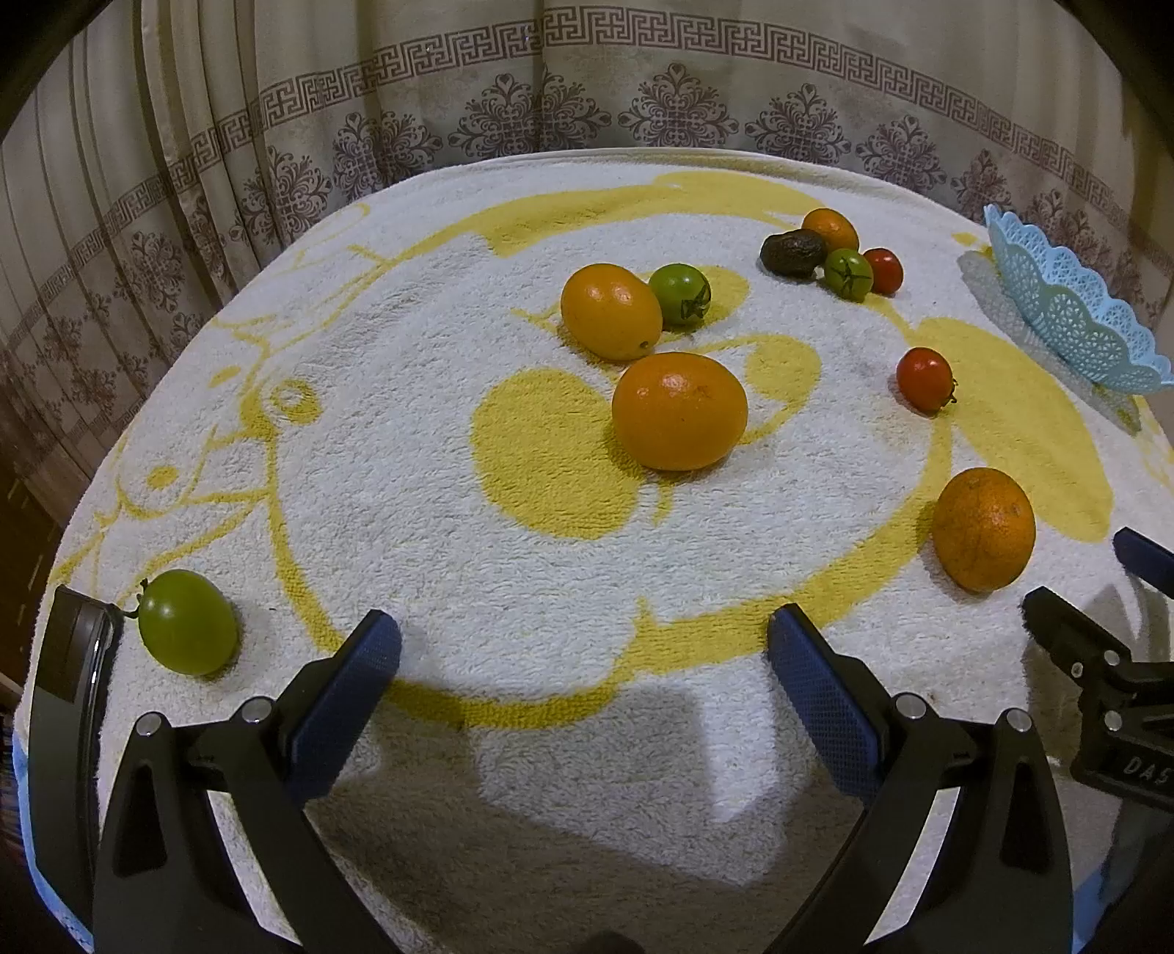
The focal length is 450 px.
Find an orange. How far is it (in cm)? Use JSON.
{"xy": [679, 409], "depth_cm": 12.2}
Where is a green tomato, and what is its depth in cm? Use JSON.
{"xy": [682, 293], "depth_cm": 17.2}
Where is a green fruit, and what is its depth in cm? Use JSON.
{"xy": [845, 269], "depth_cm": 19.1}
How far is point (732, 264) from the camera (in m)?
0.221
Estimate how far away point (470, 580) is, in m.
0.120
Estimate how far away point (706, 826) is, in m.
0.078
